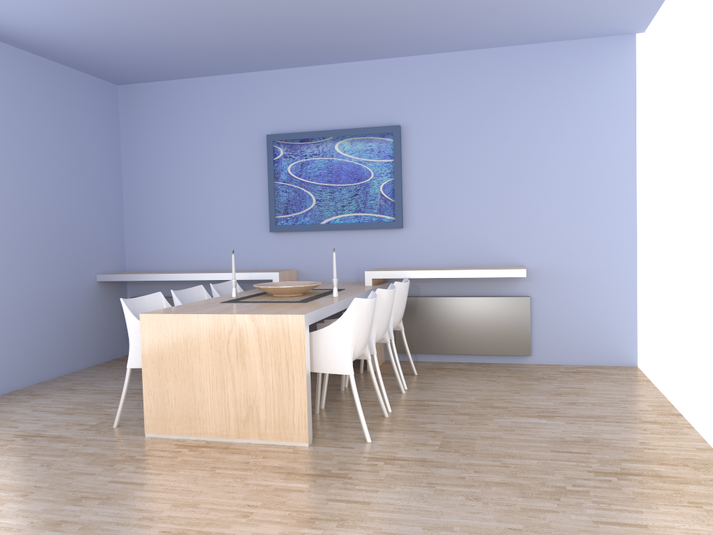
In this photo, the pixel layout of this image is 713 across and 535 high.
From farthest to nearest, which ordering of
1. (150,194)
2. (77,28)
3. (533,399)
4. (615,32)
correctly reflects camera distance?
(150,194) → (615,32) → (77,28) → (533,399)

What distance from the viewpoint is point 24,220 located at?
16.2 feet

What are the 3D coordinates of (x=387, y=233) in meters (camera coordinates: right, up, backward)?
(0.28, 0.30, -5.55)

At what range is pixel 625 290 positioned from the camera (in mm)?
5082

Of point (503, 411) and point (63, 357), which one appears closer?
point (503, 411)

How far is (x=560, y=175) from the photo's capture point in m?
5.16

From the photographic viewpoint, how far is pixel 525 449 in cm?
321

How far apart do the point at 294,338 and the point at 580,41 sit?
3.56 meters

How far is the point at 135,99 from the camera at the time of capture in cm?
611

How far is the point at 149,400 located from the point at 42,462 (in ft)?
2.02

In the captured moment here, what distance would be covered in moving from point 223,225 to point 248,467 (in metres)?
3.29

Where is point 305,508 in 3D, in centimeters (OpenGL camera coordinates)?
(-21, -101, -257)

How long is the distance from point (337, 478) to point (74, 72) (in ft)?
14.8

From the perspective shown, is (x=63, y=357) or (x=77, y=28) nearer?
(x=77, y=28)

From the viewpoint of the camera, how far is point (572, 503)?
256 cm

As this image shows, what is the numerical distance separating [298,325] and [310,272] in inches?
96.5

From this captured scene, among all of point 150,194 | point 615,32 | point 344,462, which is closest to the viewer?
point 344,462

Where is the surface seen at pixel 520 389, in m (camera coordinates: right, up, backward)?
(1.18, -0.88, -4.45)

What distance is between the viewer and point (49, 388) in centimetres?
487

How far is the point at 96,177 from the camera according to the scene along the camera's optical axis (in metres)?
5.81

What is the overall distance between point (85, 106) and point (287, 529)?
4.69m

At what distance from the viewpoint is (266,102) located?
18.9ft

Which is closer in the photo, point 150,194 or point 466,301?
point 466,301
